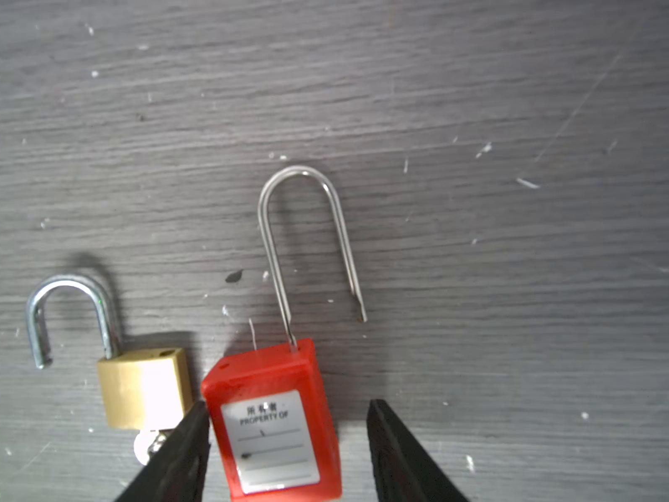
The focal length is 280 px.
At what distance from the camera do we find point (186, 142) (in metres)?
0.099

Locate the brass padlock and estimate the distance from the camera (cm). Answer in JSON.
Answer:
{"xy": [144, 387], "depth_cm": 9.8}

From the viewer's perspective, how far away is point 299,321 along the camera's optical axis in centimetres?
10.7

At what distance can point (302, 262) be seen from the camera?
0.105m

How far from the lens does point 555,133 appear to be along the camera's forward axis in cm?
10.6

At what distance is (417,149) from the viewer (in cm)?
10.4

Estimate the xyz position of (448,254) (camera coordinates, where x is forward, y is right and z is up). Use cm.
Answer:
(10.8, 3.9, -0.2)

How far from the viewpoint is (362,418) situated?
112 mm

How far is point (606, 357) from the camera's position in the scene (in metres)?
0.114

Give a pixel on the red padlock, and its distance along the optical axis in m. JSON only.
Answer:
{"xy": [276, 434], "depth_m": 0.087}

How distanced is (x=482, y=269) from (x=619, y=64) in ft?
0.235

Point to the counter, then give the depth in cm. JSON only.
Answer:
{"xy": [516, 109], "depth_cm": 10.5}

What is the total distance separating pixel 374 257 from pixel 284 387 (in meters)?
0.052

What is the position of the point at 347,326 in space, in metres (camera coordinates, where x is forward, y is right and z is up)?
(0.108, 0.004, -0.027)

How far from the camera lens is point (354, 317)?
0.108 meters

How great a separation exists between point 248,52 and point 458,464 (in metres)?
0.164

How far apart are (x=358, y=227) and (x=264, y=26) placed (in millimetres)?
74
